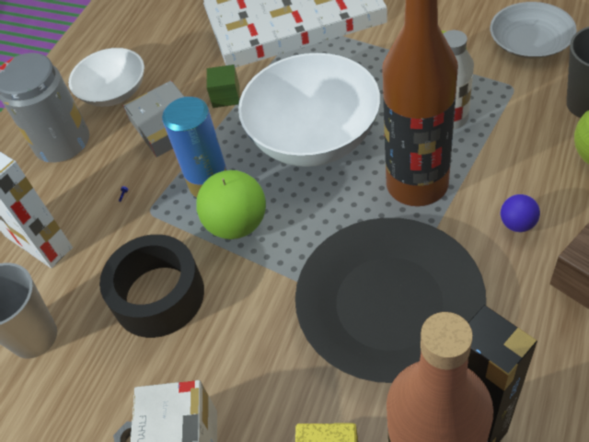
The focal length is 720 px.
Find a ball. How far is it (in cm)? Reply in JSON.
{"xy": [520, 213], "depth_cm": 79.0}
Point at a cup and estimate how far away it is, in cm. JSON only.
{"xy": [29, 320], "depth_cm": 74.9}
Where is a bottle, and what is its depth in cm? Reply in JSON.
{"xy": [440, 389], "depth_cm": 46.1}
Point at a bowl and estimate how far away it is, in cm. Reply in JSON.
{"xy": [107, 76], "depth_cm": 106.0}
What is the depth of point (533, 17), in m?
1.015
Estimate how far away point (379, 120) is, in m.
0.949
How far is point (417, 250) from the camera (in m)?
0.813
